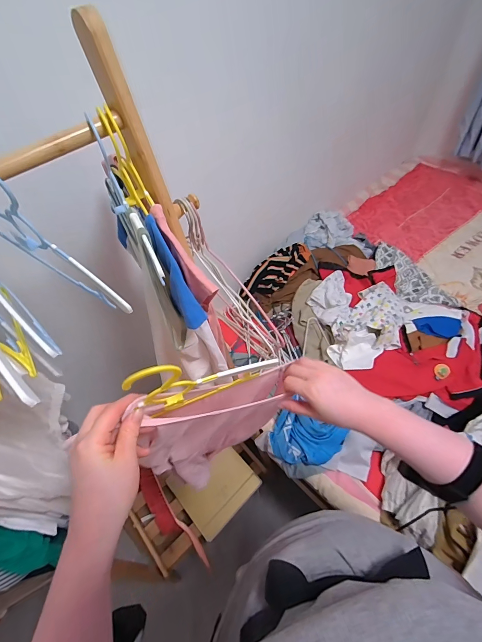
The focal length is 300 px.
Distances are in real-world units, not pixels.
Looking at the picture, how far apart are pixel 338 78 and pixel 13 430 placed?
2385 mm

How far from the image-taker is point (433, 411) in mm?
967

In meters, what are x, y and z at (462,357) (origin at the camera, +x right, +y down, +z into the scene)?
(0.707, 0.117, 0.968)

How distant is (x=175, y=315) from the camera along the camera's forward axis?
1.442 ft

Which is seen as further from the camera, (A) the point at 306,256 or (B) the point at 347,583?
(A) the point at 306,256

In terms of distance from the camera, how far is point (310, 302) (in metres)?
1.166

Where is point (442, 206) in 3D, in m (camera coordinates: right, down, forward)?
(1.011, -0.574, 1.524)

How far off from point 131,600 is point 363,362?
48.74 inches

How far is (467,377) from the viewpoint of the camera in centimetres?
95.1

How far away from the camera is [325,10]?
1.652 m

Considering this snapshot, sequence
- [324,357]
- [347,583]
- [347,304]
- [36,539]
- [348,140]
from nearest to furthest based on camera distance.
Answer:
1. [347,583]
2. [36,539]
3. [324,357]
4. [347,304]
5. [348,140]

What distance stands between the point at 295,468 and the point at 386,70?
2.106 metres

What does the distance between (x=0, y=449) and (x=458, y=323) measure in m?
1.225

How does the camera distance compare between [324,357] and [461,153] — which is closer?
[324,357]

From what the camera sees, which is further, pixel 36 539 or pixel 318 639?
pixel 36 539

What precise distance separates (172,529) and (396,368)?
3.267 ft

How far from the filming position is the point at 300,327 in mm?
1152

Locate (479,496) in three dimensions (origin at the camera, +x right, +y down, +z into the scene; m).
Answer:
(0.268, 0.198, 0.342)

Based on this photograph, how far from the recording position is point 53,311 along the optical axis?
71.6 centimetres

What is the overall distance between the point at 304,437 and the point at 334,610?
0.702 metres

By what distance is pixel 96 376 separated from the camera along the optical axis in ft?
2.613

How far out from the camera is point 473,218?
4.757ft

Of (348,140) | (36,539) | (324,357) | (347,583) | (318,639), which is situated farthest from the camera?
(348,140)
